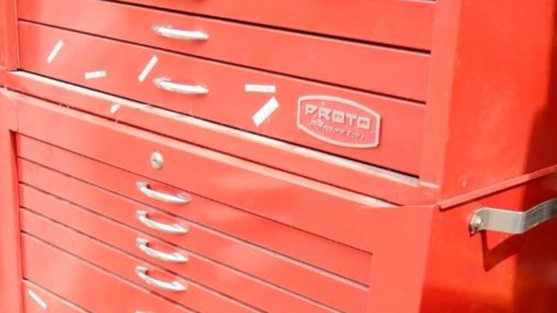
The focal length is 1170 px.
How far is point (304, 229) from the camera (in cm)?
140.1
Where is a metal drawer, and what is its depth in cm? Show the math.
Location: (234, 95)
Edges: (19, 43), (419, 141)
Size in pixels = sqrt((419 - 19)^2 + (141 - 43)^2) = 412 px
Real size ≈ 50.5 cm
Distance from the camera = focal length * real size / size in pixels = 1170 * 50.5 / 412 = 143.4 cm
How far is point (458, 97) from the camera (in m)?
1.270
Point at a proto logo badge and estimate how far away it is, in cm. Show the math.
Location: (339, 121)
Edges: (296, 109), (380, 133)
Size in pixels = sqrt((380 - 296)^2 + (133 - 109)^2) = 87 px
Real size ≈ 10.0 cm
Distance from the camera = focal length * real size / size in pixels = 1170 * 10.0 / 87 = 134.5 cm
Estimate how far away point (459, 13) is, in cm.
123.5
